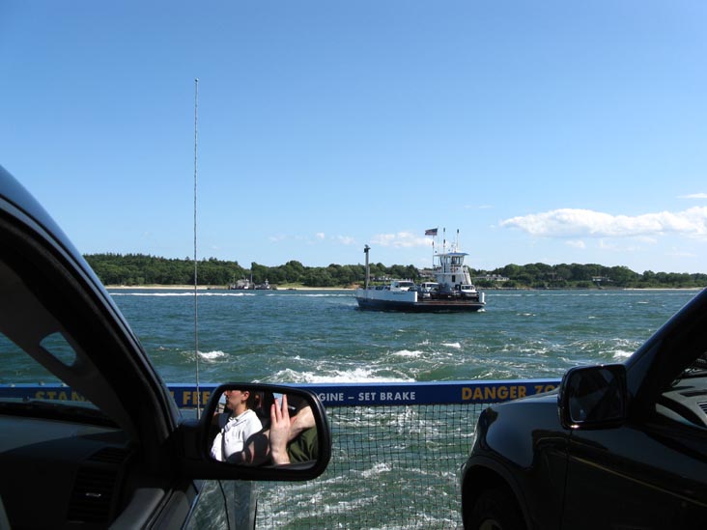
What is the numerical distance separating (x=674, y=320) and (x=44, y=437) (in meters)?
2.01

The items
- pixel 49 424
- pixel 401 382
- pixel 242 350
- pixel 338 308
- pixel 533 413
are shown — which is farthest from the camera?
pixel 338 308

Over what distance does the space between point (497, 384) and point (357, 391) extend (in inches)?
41.9

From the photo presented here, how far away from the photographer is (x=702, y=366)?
244cm

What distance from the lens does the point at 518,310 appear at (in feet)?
210

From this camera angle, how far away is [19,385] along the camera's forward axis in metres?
2.31

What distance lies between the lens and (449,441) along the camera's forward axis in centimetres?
721

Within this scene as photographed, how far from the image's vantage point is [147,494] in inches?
59.7

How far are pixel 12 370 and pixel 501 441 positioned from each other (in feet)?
6.99

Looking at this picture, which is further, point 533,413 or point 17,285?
point 533,413

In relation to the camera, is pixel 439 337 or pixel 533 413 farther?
pixel 439 337

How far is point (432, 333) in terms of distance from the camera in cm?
3559

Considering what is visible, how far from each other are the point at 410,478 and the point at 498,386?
214 centimetres

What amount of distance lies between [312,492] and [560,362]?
1637cm

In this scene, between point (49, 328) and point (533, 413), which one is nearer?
point (49, 328)

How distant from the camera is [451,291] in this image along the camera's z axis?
64000mm

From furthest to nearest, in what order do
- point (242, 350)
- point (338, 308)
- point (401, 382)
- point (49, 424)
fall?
point (338, 308), point (242, 350), point (401, 382), point (49, 424)

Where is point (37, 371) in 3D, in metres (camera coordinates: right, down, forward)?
(-0.86, 0.29, 1.65)

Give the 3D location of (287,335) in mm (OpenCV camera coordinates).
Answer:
(-3457, 3684, 31906)

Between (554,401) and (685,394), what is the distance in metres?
0.54

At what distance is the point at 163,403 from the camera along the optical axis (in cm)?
161

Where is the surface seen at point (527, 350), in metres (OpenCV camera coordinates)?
(7.06, 3.48, 24.73)

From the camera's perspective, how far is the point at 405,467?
5984mm
